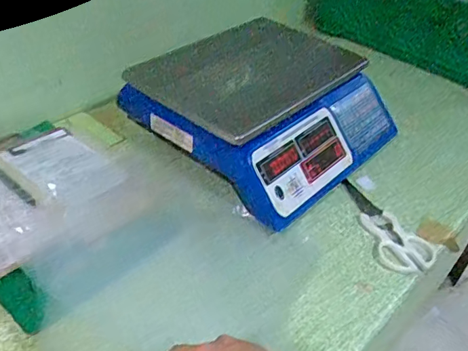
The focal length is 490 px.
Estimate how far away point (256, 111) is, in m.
0.684
